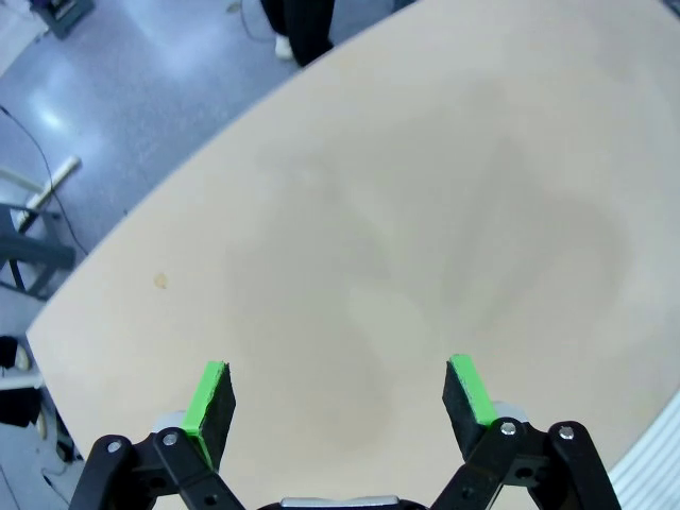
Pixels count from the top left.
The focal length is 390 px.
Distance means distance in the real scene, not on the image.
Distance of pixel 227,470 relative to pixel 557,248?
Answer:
43.1 cm
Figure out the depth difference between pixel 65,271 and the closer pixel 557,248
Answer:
109.9 cm
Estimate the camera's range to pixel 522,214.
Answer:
37.7 cm
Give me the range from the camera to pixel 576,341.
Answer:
34.8 cm
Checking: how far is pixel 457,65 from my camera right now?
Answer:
41.2 cm
